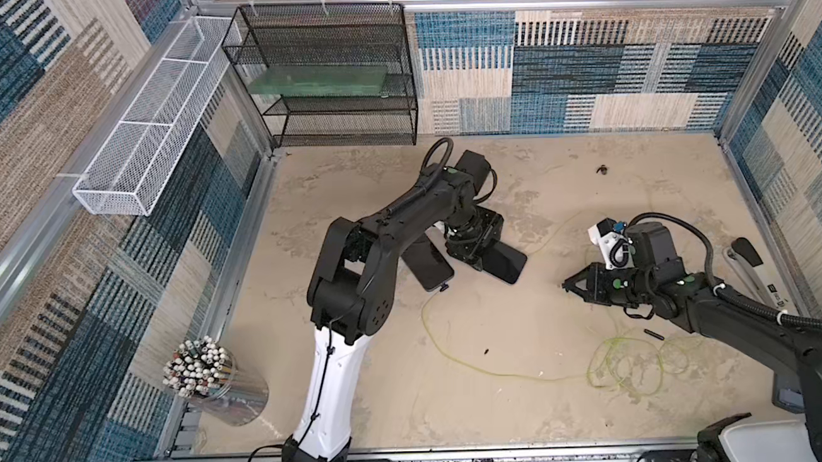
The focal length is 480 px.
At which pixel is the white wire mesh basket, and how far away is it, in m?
(134, 161), 0.731 m
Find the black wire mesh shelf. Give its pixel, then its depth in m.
(327, 74), 1.078 m
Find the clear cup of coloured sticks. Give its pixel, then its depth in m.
(202, 370), 0.684 m
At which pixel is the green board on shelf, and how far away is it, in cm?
(264, 80), 104.8 cm
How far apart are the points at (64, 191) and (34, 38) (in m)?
0.199
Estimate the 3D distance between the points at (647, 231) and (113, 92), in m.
0.856
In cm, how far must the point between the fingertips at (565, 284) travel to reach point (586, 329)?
10.9
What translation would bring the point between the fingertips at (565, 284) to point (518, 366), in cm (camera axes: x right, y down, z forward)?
-8.8, 14.5, -1.7
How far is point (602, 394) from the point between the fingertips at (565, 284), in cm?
19.7
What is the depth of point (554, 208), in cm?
110.8
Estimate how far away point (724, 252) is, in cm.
100.9
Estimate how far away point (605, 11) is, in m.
1.015
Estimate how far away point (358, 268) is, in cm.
60.9
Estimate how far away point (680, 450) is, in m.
0.771
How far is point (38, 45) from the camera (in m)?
0.622
